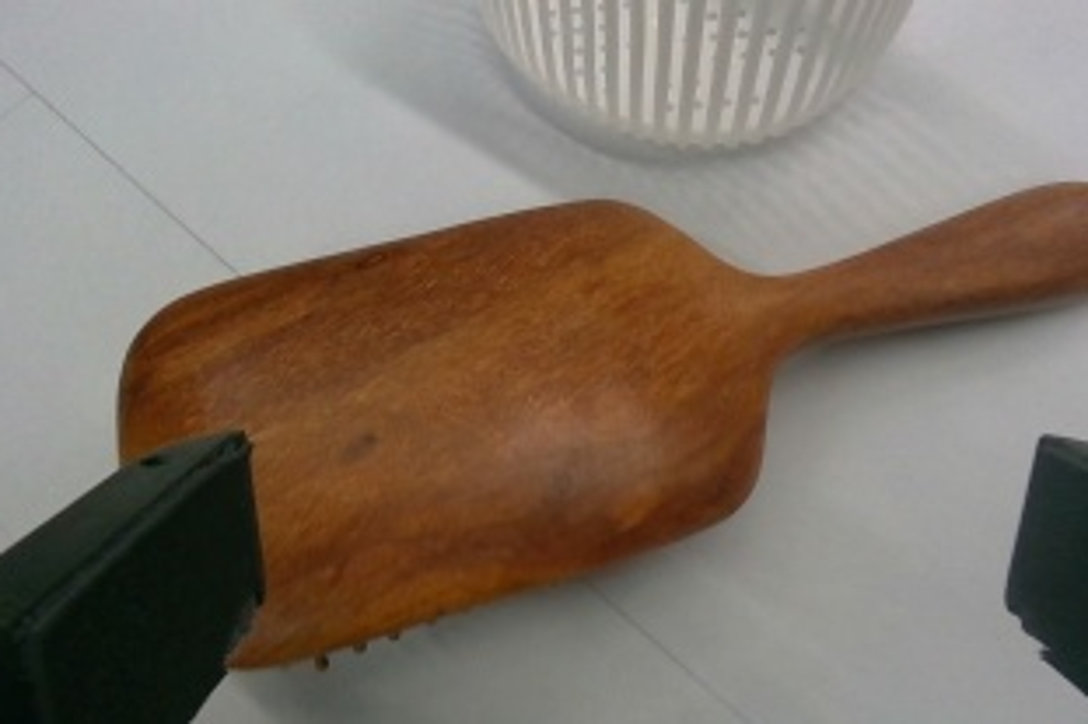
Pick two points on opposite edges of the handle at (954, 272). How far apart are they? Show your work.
Physical size ≈ 2.3 cm
Edges: (941, 226), (967, 317)
Apparent size = √((967 − 941)² + (317 − 226)²) = 95 px
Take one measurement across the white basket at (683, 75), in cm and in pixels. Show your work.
Physical size ≈ 9.5 cm
Edges: (523, 73), (869, 73)
Apparent size = 869 − 523 = 346 px
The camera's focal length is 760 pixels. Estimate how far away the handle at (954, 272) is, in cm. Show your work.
Depth = focal length × physical size / apparent size = 760 × 2.3 / 95 = 18.4 cm
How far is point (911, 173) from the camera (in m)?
0.210
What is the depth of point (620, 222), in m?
0.172
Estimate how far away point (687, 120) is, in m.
0.199
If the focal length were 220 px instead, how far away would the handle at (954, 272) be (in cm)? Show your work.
Depth = focal length × physical size / apparent size = 220 × 2.3 / 95 = 5.3 cm
